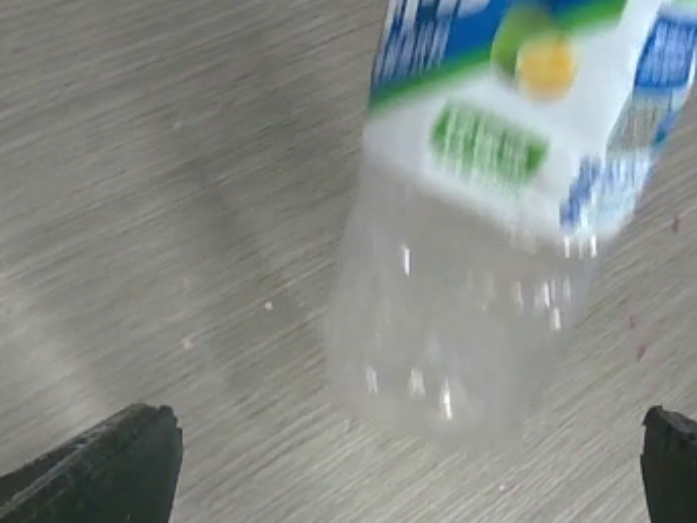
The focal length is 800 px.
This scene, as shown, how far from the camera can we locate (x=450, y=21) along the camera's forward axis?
14.7 centimetres

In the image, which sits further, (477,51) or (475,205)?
(475,205)

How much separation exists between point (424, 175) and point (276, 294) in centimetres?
15.7

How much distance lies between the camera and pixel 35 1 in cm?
31.3

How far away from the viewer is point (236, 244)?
0.316 m

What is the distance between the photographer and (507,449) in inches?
13.19

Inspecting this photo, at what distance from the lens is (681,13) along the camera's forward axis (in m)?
0.134

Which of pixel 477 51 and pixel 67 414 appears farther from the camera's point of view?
pixel 67 414

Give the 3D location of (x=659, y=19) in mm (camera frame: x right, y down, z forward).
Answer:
(53, -41, 134)

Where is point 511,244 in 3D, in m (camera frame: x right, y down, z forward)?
(0.036, -0.004, 0.174)

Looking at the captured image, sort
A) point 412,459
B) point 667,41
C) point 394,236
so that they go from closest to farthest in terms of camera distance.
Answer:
point 667,41 → point 394,236 → point 412,459

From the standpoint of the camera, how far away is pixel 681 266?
1.284 feet

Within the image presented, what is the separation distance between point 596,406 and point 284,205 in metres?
0.168

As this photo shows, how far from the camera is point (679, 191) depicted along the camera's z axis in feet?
1.318

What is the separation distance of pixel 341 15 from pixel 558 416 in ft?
0.658

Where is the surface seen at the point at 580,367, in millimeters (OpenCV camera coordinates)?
(107, 49, 357)

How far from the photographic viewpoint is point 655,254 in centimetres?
38.7

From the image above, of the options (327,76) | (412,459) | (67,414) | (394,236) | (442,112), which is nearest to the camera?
(442,112)

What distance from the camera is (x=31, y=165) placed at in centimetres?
29.8

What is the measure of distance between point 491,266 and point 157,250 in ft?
0.531

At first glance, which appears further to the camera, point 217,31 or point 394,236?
point 217,31

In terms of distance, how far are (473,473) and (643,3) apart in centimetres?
23.5

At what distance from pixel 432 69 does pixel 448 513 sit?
0.218 m
